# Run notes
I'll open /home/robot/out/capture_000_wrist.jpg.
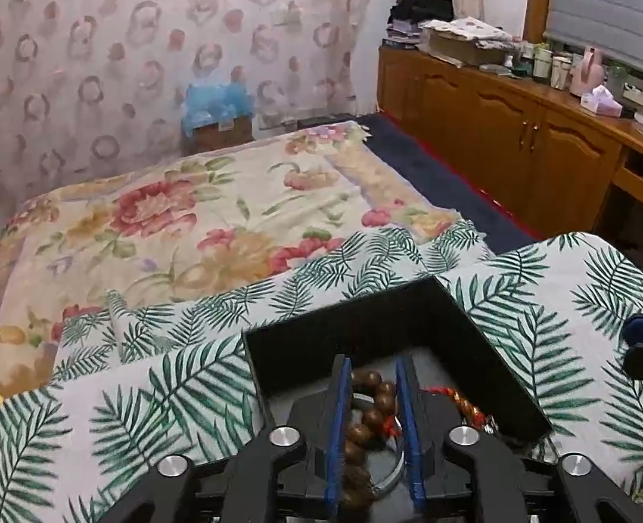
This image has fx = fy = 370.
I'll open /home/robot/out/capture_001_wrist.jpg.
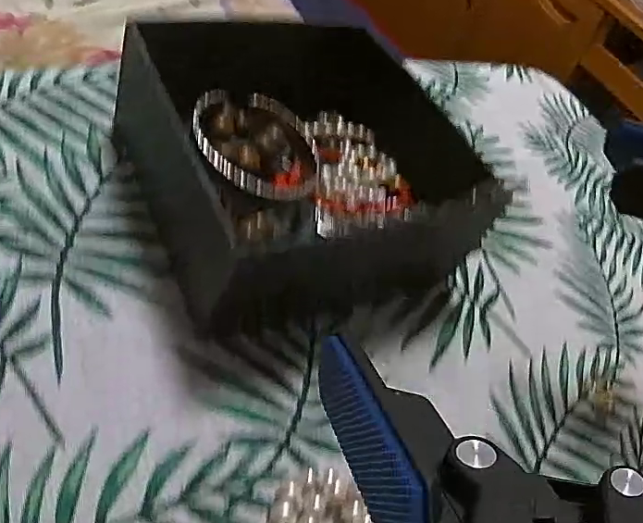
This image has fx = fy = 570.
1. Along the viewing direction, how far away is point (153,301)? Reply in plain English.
From the lens, point (153,301) is about 204 mm away.
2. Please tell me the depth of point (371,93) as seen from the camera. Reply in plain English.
The depth of point (371,93) is 283 mm.
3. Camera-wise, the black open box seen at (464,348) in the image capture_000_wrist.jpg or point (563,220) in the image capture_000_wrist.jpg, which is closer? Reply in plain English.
In the depth comparison of the black open box seen at (464,348) in the image capture_000_wrist.jpg and point (563,220) in the image capture_000_wrist.jpg, the closer one is the black open box seen at (464,348) in the image capture_000_wrist.jpg.
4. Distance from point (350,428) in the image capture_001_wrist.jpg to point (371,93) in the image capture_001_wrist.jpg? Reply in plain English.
Measured in 3D, the distance from point (371,93) in the image capture_001_wrist.jpg to point (350,428) in the image capture_001_wrist.jpg is 210 mm.
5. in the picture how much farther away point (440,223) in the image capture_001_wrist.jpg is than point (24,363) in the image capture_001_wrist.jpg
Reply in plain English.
Point (440,223) in the image capture_001_wrist.jpg is farther from the camera than point (24,363) in the image capture_001_wrist.jpg by 36 mm.
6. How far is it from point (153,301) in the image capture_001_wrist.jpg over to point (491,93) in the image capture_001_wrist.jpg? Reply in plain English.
Measured in 3D, the distance from point (153,301) in the image capture_001_wrist.jpg to point (491,93) in the image capture_001_wrist.jpg is 316 mm.
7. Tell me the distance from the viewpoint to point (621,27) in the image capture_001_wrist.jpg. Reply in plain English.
In camera coordinates, point (621,27) in the image capture_001_wrist.jpg has a depth of 1156 mm.
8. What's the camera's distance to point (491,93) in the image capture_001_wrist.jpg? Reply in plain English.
The distance between the lens and point (491,93) in the image capture_001_wrist.jpg is 409 mm.
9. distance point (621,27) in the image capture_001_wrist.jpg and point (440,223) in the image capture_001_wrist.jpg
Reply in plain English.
The 3D distance between point (621,27) in the image capture_001_wrist.jpg and point (440,223) in the image capture_001_wrist.jpg comes to 1290 mm.
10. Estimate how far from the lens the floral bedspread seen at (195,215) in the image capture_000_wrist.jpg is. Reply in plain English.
From where the picture was taken, the floral bedspread seen at (195,215) in the image capture_000_wrist.jpg is about 936 mm away.
